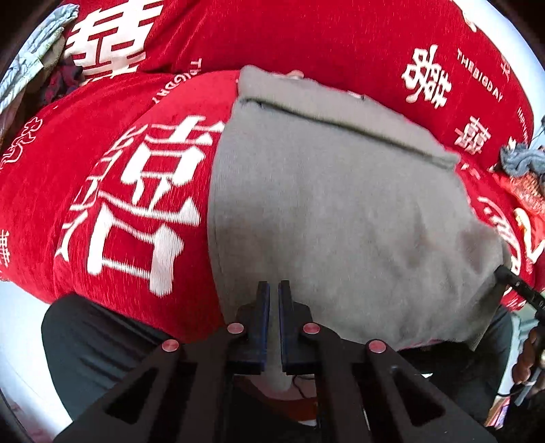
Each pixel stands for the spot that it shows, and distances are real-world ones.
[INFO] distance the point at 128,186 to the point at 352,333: 24.3 cm.
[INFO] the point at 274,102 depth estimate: 23.4 cm.
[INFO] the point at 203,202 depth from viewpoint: 17.1 cm.
